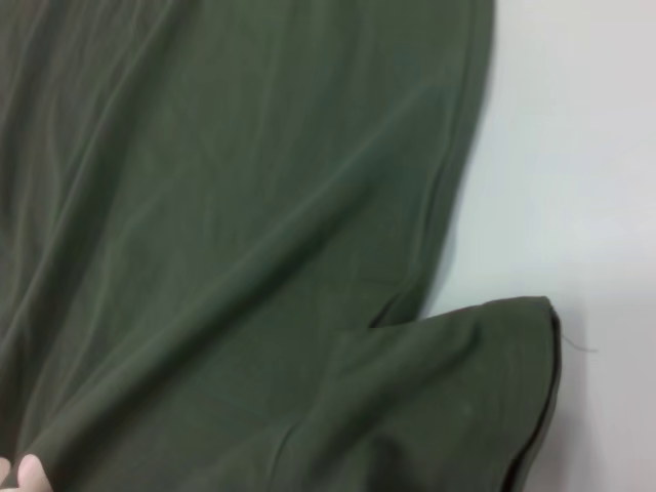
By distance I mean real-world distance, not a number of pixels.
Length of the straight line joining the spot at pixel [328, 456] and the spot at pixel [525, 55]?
Approx. 17.6 cm
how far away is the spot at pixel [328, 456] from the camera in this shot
Approx. 22.5 cm
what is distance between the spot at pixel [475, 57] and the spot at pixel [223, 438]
Approx. 19.3 cm
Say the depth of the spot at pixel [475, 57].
Approx. 26.7 cm
